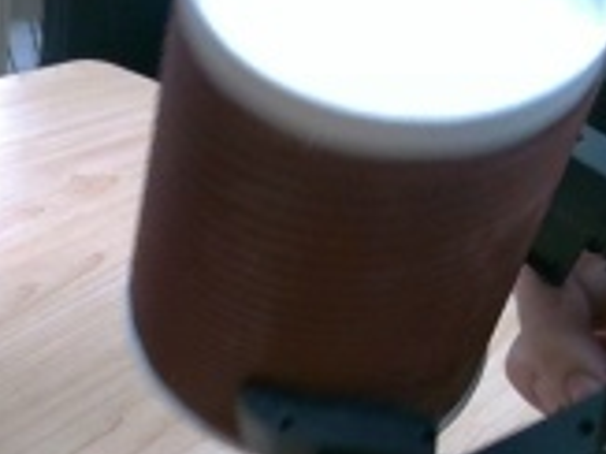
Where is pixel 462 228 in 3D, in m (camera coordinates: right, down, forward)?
(0.025, 0.001, 0.141)

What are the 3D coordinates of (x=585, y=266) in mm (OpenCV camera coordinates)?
(67, 10, 219)

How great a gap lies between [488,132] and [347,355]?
0.051m

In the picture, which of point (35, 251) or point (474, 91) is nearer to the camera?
point (474, 91)

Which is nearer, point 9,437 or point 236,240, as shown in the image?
point 236,240

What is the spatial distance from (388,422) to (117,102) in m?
0.503

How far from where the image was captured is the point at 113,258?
412 mm

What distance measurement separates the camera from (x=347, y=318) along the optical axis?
15.1cm

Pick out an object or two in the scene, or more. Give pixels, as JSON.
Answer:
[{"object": "cup", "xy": [355, 243]}]

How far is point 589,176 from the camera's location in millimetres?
199

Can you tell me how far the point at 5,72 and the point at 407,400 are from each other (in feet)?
6.708

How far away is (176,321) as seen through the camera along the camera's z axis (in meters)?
0.163

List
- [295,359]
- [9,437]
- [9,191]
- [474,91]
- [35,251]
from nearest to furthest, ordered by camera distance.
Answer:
1. [474,91]
2. [295,359]
3. [9,437]
4. [35,251]
5. [9,191]

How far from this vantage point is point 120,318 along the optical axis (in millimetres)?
365

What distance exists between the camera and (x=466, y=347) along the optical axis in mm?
168

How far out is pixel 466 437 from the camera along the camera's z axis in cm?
34.7

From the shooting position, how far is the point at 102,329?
1.160ft

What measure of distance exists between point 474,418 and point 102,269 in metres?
0.186
